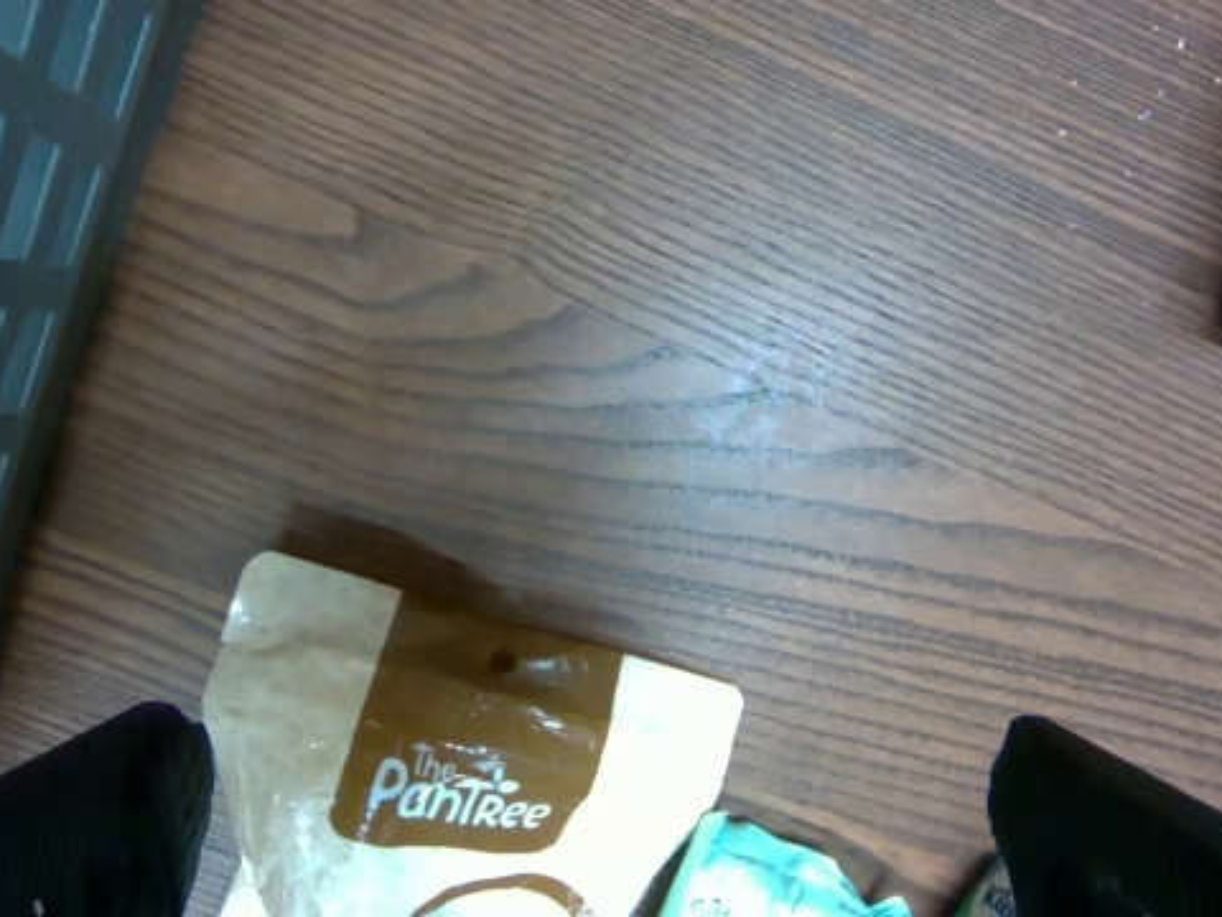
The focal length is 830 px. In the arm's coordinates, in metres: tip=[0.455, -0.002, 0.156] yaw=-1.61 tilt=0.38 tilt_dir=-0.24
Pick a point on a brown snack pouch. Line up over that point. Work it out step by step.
Brown snack pouch: pixel (472, 762)
Spot straight below the gripper: (547, 527)
Offset right in the picture ≈ -0.022 m
Offset up in the picture ≈ -0.061 m
Picture right, in the arm's axes = (cos(yaw), sin(yaw)) = (cos(-1.61), sin(-1.61)) = (-0.039, -0.999)
Picture up, in the arm's axes = (-sin(yaw), cos(yaw)) = (0.999, -0.039)
Move = offset right × picture right + offset up × picture up = -0.022 × (-0.039, -0.999) + (-0.061) × (0.999, -0.039) = (-0.060, 0.024) m
New position = tip + move = (0.455, -0.002) + (-0.060, 0.024) = (0.395, 0.022) m
Length of the move = √((-0.060)² + 0.024²) = 0.065 m
Lined up before the move (within 0.02 m)? 0.065 ≥ 0.02, so no
